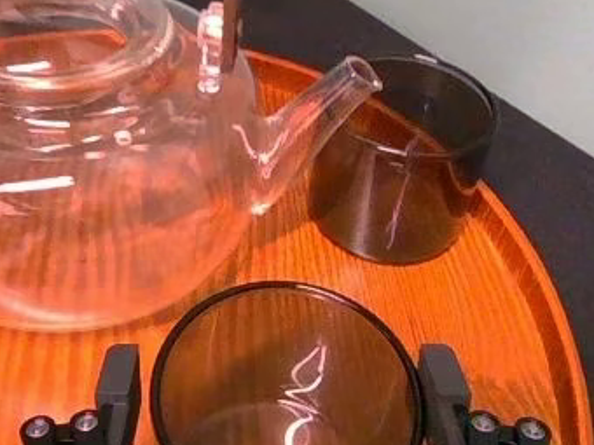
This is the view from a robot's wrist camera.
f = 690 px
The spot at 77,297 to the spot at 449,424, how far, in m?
Roughly 0.125 metres in a straight line.

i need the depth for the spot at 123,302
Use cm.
I'd estimate 23.1 centimetres.

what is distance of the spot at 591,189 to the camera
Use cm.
Its depth is about 34.3 centimetres.

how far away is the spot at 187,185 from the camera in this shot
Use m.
Maybe 0.224 metres.

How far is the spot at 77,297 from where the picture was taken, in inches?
Depth: 8.8 inches.

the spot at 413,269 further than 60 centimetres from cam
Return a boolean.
False

